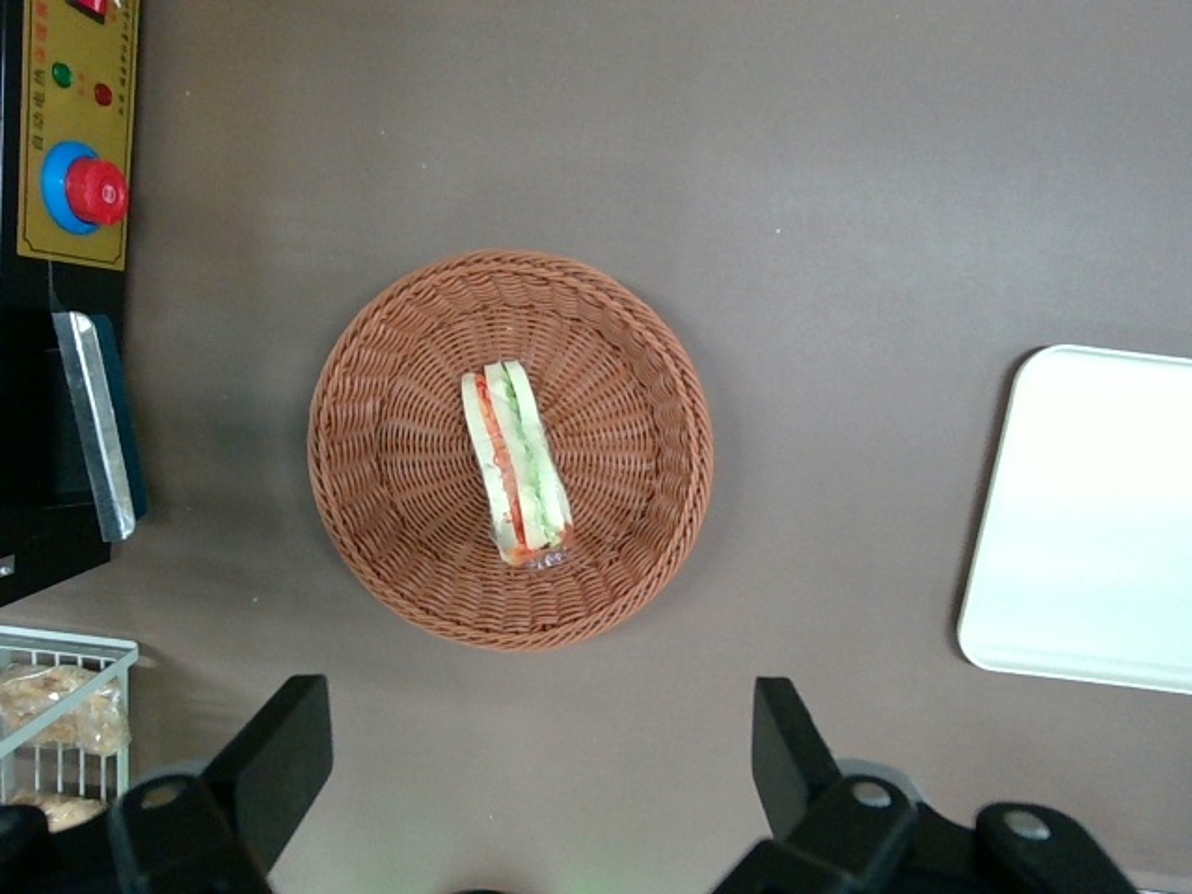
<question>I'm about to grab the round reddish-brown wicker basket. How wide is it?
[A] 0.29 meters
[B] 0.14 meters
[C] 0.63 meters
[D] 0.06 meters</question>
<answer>[A] 0.29 meters</answer>
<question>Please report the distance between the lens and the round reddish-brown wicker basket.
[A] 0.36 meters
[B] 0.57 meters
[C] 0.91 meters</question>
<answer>[B] 0.57 meters</answer>
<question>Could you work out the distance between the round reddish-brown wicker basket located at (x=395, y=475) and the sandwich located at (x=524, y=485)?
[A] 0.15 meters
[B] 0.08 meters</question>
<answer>[A] 0.15 meters</answer>
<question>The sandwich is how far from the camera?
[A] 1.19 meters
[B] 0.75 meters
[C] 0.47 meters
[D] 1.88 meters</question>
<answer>[C] 0.47 meters</answer>
